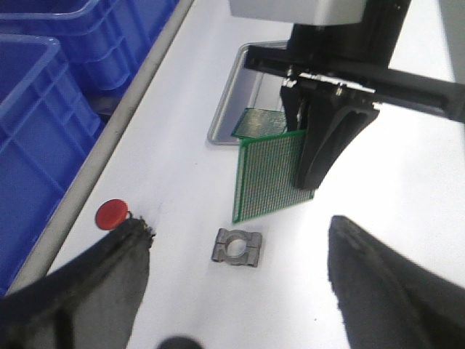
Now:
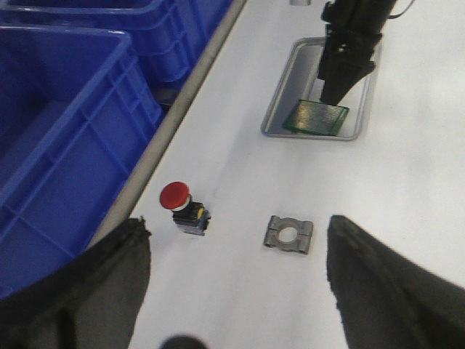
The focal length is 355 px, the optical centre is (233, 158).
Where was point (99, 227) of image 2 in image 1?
[30, 253]
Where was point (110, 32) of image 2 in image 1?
[37, 38]
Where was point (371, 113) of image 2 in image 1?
hidden
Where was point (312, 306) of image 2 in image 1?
[261, 323]
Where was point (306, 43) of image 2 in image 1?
[252, 49]
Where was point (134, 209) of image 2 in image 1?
[71, 230]
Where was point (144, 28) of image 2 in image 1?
[77, 33]
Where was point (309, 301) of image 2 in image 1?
[259, 317]
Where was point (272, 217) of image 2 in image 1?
[220, 230]
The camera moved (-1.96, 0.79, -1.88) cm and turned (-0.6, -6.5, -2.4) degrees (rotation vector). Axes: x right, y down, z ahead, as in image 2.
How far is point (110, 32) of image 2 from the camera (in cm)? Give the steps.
In image 1: (37, 38)
Lens distortion: small
With the camera's turn undone = (37, 38) rotated by (0.6, 6.5, 2.4) degrees = (91, 33)
Disparity in x = 91 - 110 = -19 px
Pixels from centre = 91 - 233 = -142 px
Depth = (focal length × move right - pixels from centre × move ahead) / disparity = (355 × (-1.96) - (-142) × (-1.88)) / (-19) = (-695.8 - 266.96) / (-19) = -962.76 / (-19) = 50.7 cm
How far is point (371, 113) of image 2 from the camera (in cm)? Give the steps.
In image 1: hidden, so can't triangulate
Estimated depth ≈ 50.7 cm
